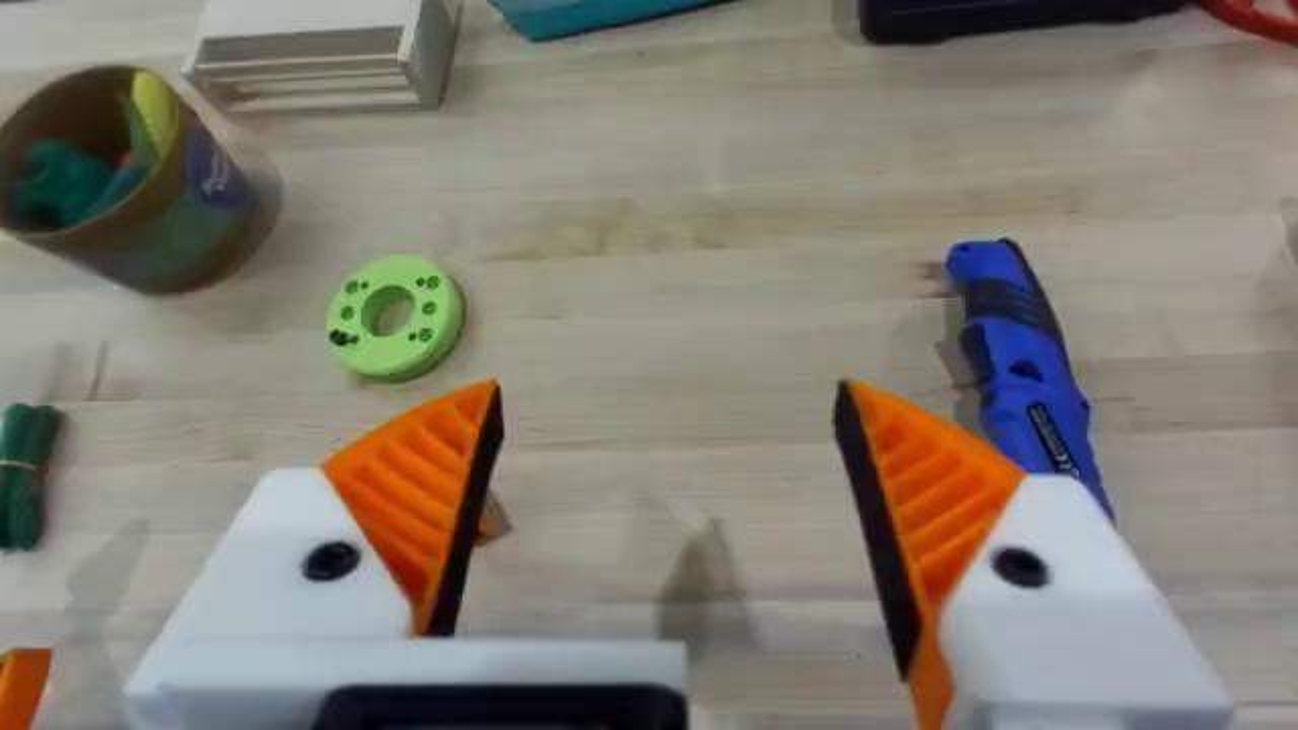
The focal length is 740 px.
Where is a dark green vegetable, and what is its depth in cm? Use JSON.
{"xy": [25, 477], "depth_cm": 48.7}
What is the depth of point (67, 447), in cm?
50.9
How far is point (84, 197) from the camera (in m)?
0.497
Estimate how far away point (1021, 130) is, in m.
0.504
